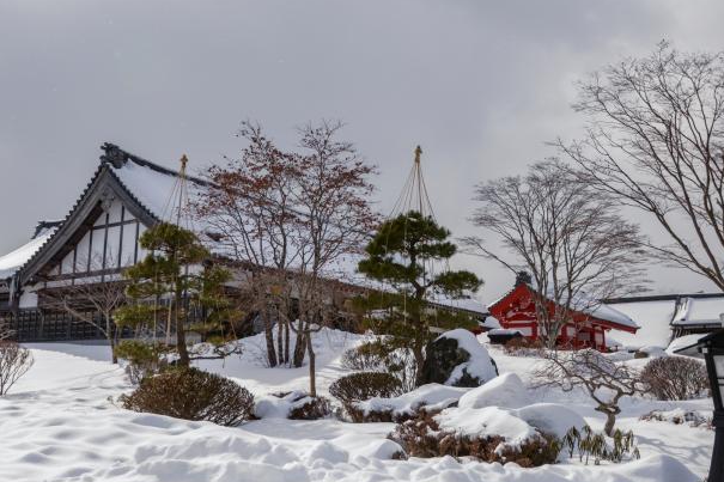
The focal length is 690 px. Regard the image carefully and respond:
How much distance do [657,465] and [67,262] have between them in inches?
915

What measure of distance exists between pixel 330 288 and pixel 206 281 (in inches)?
202

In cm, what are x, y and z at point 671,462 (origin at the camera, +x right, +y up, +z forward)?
(279, -201, 661)

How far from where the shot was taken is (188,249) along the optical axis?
13625 millimetres

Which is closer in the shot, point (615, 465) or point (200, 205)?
point (615, 465)

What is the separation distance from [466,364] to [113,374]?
8.48m

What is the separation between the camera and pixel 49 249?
963 inches

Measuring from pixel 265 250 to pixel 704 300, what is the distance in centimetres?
2166

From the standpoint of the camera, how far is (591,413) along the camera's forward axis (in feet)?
36.2

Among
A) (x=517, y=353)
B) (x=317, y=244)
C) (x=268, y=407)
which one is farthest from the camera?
(x=517, y=353)

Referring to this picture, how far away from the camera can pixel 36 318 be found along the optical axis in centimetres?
2542

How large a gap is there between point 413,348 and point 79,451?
8916 mm

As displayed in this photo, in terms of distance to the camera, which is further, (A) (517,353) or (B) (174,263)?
(A) (517,353)

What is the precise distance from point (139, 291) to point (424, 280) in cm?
602

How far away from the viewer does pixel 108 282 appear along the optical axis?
74.6 ft

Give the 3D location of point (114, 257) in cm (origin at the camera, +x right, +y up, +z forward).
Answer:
(-884, -61, 2372)

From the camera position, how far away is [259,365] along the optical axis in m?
18.4

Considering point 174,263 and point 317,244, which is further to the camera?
point 317,244

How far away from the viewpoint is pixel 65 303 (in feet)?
75.7

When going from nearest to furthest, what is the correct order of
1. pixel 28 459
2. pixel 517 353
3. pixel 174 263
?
pixel 28 459 → pixel 174 263 → pixel 517 353

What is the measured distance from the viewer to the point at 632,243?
1905 cm

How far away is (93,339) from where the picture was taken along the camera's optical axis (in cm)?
2339

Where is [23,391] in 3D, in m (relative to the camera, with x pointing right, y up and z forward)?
(-7.12, -3.18, 13.86)
